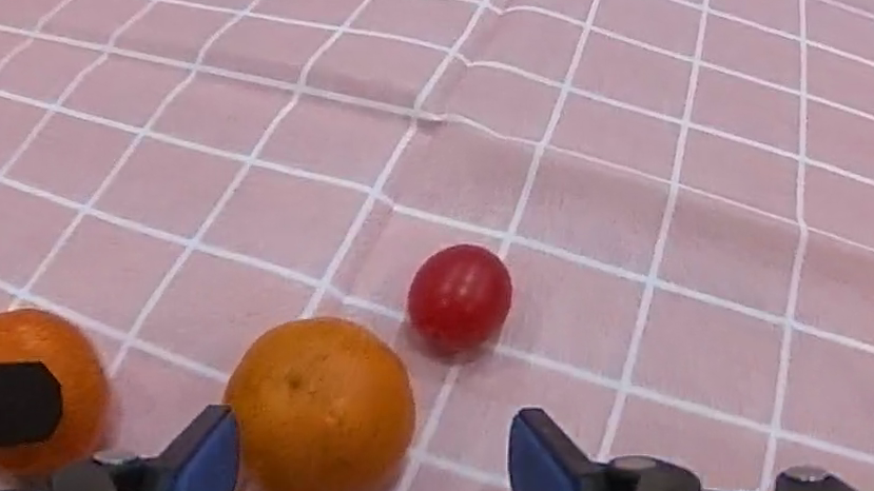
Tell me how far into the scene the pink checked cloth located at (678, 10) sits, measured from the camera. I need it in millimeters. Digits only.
312

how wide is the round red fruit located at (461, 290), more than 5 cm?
No.

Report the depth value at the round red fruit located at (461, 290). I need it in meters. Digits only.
0.209

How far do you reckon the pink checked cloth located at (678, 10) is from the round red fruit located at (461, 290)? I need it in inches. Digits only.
7.3

